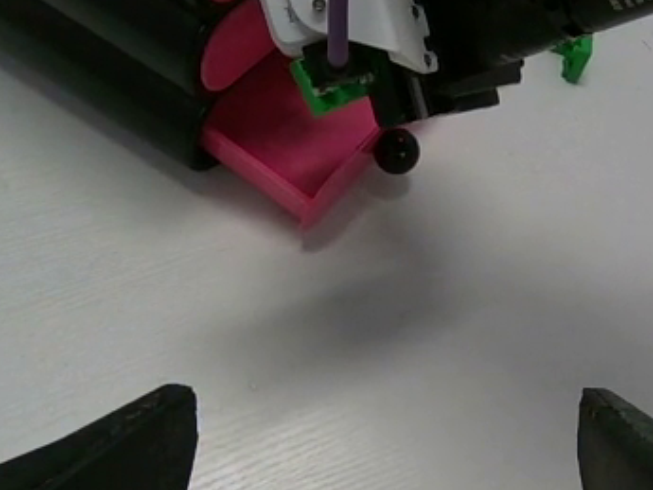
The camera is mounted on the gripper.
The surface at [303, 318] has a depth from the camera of 438 millimetres.
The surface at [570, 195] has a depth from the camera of 530 millimetres.
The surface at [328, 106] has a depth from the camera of 331 millimetres.
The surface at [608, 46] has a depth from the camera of 644 millimetres.
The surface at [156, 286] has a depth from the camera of 436 millimetres.
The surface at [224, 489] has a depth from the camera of 372 millimetres.
